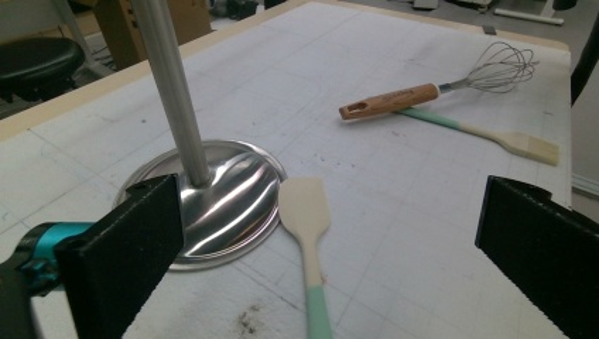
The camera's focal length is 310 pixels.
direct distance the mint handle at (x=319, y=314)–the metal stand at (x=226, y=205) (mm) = 110
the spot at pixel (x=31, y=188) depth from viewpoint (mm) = 271
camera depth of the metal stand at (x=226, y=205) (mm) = 249
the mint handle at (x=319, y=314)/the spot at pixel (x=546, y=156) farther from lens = spot at pixel (x=546, y=156)
